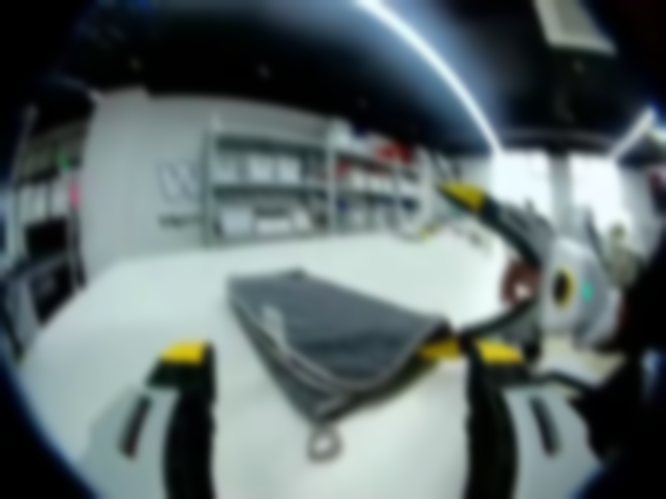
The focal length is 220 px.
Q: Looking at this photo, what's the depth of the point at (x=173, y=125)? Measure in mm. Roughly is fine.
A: About 1818 millimeters
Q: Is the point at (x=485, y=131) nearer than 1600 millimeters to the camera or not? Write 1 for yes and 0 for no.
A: 0
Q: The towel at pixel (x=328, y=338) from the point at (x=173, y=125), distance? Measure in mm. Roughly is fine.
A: About 3012 millimeters
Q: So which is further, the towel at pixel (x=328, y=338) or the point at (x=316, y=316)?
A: The point at (x=316, y=316)
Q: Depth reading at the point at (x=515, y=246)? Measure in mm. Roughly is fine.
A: About 155 millimeters
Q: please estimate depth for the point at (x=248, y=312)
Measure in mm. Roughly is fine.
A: About 267 millimeters
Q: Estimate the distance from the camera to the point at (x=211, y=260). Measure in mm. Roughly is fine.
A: About 724 millimeters
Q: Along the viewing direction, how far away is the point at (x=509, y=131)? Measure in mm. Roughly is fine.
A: About 3299 millimeters
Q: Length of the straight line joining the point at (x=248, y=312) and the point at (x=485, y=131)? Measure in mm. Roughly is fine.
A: About 4702 millimeters
